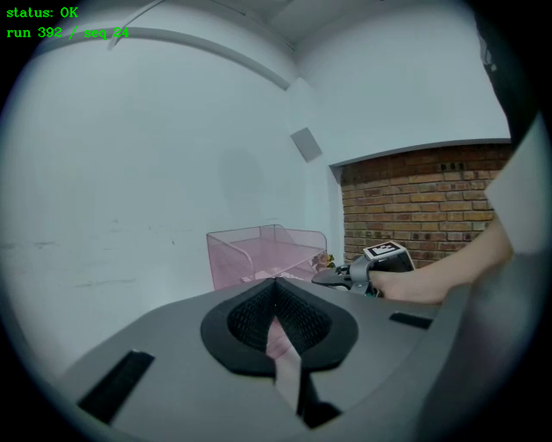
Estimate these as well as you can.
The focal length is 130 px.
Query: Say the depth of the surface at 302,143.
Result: 0.796 m
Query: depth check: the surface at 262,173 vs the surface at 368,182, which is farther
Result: The surface at 368,182
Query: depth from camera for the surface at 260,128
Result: 0.635 m
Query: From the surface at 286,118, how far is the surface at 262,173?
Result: 0.510 m
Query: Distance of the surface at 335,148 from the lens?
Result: 0.747 m
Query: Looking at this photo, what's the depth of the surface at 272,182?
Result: 0.682 m
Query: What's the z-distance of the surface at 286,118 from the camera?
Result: 0.774 m
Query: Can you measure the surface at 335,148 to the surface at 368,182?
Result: 0.319 m
